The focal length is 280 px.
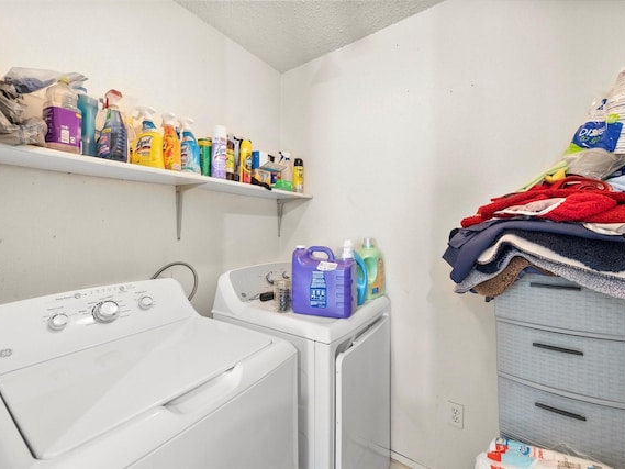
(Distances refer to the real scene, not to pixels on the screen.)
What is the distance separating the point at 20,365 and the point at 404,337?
1622 millimetres

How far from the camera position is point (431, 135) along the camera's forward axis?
1566 millimetres

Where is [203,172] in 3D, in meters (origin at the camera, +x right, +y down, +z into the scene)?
(-0.55, -0.31, 1.40)

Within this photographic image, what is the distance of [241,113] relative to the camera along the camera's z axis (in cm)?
184

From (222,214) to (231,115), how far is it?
2.09 feet

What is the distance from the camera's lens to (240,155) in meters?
1.58

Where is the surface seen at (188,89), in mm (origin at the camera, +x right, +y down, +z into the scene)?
(-696, -810, 1542)

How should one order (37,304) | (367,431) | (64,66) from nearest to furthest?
(37,304) → (64,66) → (367,431)

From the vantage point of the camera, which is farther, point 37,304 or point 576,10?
point 576,10

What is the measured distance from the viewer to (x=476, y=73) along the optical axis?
1449 millimetres

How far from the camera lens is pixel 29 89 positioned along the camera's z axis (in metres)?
0.87

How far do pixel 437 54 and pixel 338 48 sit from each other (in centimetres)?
65

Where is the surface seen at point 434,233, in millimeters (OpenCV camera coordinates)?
(660, -7, 1555)

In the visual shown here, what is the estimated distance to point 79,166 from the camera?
102cm

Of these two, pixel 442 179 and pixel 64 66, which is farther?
pixel 442 179

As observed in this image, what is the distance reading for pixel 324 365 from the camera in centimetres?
107

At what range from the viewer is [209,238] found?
5.45 feet

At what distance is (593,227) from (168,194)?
172 centimetres

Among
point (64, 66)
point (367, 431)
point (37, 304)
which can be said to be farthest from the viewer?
point (367, 431)

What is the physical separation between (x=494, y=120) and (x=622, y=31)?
496mm

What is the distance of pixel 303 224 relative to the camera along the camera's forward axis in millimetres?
2038

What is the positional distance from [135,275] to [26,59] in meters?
0.93

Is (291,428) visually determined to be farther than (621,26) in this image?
No
